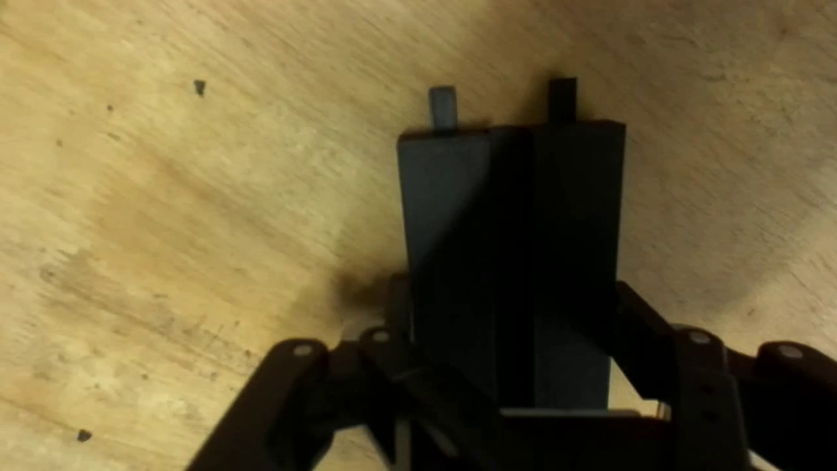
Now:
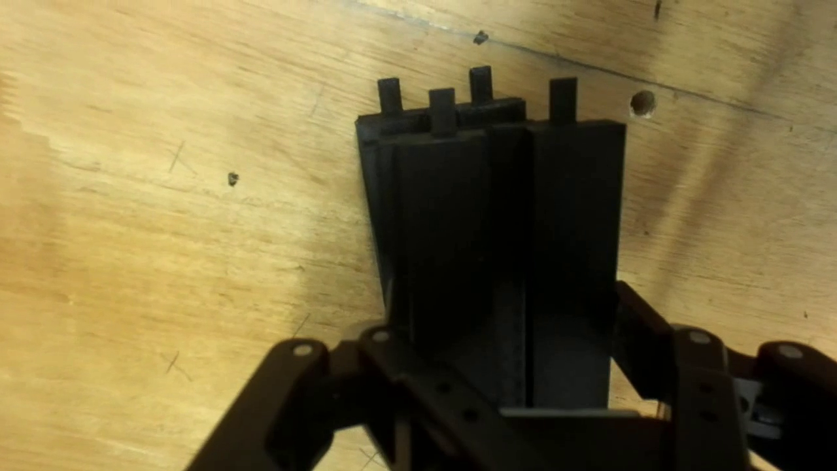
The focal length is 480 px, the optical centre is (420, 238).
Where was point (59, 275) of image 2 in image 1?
out of view
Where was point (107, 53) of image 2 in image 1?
out of view
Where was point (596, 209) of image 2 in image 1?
moved
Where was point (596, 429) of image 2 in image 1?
on the gripper
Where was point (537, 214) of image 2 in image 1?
moved
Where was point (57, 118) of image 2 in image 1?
out of view
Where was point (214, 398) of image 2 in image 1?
out of view
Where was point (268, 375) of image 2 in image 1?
on the gripper
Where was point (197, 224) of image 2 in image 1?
out of view
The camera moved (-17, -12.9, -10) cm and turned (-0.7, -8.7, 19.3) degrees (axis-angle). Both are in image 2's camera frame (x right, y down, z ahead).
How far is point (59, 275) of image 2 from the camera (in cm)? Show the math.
Same point in image 1: out of view, so can't triangulate
Estimated depth ~ 21.2 cm
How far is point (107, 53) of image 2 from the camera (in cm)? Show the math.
Same point in image 1: out of view, so can't triangulate
Estimated depth ~ 17.9 cm
